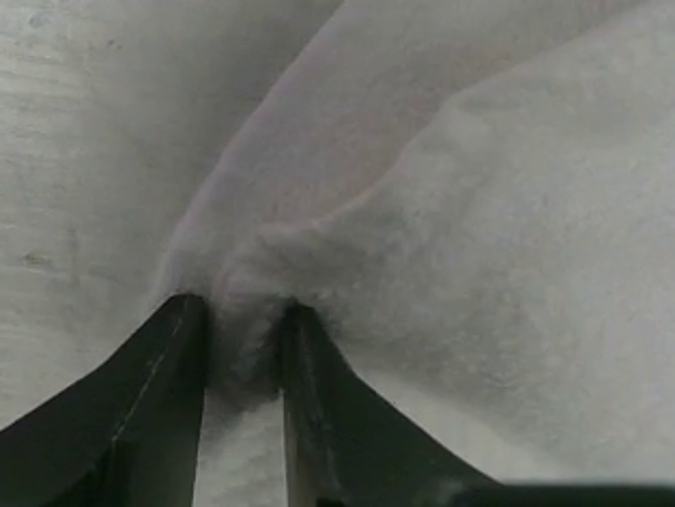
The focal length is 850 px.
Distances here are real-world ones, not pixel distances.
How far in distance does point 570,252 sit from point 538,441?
0.147ft

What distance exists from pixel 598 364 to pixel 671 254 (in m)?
0.026

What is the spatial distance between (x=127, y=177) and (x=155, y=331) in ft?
0.092

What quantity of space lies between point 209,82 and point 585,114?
2.37 inches

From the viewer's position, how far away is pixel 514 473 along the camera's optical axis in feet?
0.589

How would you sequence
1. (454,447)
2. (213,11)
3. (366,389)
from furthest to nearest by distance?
(454,447), (213,11), (366,389)

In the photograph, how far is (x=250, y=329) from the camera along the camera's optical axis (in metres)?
0.149

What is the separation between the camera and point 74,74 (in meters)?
0.126

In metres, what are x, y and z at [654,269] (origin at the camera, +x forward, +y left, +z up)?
(0.157, -0.057, -0.003)

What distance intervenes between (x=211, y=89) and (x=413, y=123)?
3.3cm

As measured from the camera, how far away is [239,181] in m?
0.138

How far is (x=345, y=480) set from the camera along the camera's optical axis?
7.4cm

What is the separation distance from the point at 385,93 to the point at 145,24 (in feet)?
0.127

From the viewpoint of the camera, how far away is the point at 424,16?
12.8 cm

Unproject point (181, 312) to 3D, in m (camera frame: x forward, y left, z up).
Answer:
(0.133, 0.025, -0.009)

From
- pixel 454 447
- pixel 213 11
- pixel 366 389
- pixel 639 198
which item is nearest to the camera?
pixel 366 389

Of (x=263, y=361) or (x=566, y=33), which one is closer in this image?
(x=566, y=33)

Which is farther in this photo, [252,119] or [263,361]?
[263,361]

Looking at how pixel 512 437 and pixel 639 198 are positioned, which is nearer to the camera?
pixel 639 198

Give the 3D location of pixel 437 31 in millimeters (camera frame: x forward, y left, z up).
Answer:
(129, -15, 34)

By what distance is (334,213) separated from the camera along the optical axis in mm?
141

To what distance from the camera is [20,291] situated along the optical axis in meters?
0.145

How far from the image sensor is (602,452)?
17.9 centimetres
